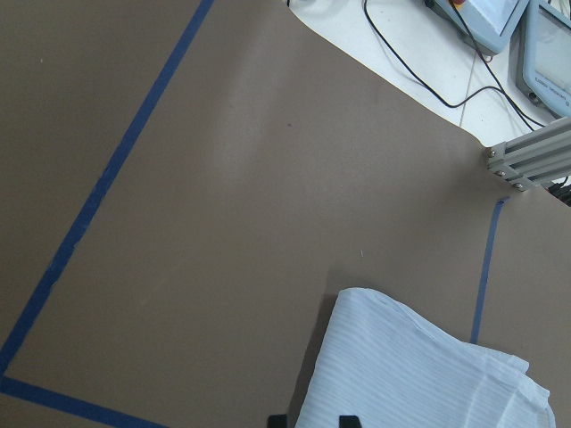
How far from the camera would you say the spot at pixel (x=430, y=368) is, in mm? The spot at pixel (x=430, y=368) sits about 412 mm away.
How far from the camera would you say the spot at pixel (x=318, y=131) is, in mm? The spot at pixel (x=318, y=131) sits about 419 mm away.
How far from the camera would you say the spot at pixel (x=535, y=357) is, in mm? The spot at pixel (x=535, y=357) sits about 480 mm away.
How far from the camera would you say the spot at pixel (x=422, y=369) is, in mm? The spot at pixel (x=422, y=369) sits about 408 mm away.
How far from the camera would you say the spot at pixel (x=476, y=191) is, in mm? The spot at pixel (x=476, y=191) sits about 496 mm away.
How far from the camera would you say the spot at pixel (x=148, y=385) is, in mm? The spot at pixel (x=148, y=385) sits about 306 mm away.
